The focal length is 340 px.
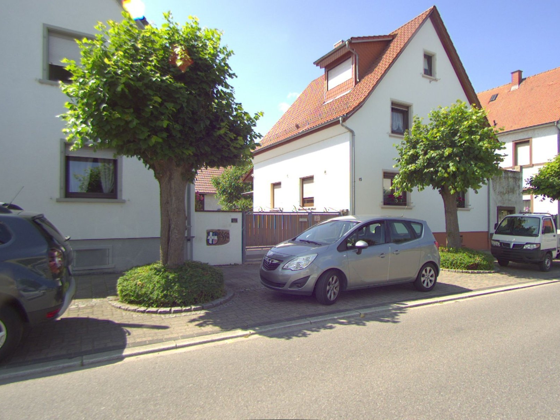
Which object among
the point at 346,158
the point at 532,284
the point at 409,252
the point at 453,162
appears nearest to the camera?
the point at 409,252

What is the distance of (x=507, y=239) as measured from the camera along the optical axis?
35.4ft

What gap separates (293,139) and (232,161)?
992cm

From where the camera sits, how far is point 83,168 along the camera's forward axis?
928 centimetres

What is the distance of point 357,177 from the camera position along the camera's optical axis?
526 inches

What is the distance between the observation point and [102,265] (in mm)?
9000

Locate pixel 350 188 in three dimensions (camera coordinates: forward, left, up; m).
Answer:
(12.99, -2.67, 0.76)

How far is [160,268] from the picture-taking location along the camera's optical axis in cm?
632

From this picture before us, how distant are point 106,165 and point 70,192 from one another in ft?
3.80

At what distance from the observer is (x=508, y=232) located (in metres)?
10.9

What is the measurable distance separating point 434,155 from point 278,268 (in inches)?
253

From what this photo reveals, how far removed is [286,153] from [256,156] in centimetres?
341

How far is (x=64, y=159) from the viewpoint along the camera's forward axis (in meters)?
8.89

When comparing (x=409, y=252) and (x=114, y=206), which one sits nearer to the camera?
(x=409, y=252)

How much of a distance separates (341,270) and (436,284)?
3.08m

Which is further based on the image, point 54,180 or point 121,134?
point 54,180

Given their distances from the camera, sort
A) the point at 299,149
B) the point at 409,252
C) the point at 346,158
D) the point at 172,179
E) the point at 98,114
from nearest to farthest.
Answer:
the point at 98,114, the point at 172,179, the point at 409,252, the point at 346,158, the point at 299,149

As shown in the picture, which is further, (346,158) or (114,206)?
(346,158)

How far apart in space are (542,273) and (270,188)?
12.6m

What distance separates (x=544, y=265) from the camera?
431 inches

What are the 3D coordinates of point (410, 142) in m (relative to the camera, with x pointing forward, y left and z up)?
(11.15, -4.23, 2.09)

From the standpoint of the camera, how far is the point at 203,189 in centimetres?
3893

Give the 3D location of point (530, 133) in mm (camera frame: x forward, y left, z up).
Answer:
(22066, -16220, 4713)
